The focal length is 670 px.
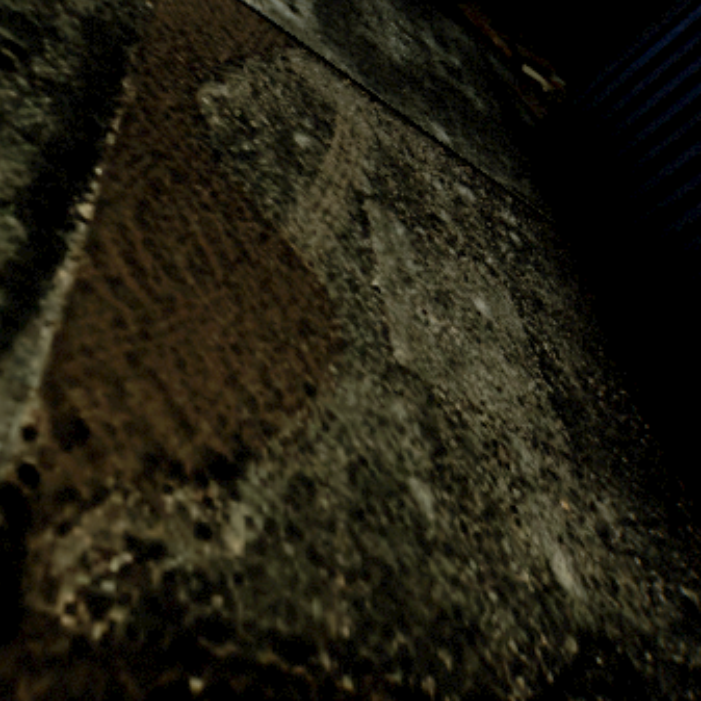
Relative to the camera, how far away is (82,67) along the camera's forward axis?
2.83m

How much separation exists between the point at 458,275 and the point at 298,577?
2581 millimetres

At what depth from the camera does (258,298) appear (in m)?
2.75

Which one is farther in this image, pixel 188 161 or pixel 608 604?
pixel 608 604

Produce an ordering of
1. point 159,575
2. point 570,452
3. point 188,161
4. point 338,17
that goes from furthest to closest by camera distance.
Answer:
point 338,17 → point 570,452 → point 188,161 → point 159,575

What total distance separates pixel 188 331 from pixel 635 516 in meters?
2.83

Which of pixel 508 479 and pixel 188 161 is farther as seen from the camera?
pixel 508 479

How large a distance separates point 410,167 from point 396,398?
7.67 feet

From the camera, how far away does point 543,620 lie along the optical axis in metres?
2.81

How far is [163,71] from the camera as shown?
10.7 feet

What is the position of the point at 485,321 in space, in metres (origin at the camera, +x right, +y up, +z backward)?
(0.79, 0.18, -4.11)

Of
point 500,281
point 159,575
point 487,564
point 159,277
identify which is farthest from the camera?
point 500,281

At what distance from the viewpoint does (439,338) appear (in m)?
3.60

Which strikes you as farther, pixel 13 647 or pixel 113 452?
pixel 113 452

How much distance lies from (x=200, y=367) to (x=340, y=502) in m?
0.69

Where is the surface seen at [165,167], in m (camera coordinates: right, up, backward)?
(-0.81, 0.80, -2.82)

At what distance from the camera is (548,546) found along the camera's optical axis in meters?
3.15

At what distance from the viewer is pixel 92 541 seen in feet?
5.55

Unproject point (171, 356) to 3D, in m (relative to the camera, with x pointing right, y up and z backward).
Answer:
(-0.62, -0.02, -2.24)

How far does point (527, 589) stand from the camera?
113 inches

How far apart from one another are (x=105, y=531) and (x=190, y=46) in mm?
2905

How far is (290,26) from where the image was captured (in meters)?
4.84

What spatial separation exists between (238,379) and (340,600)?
2.69 feet
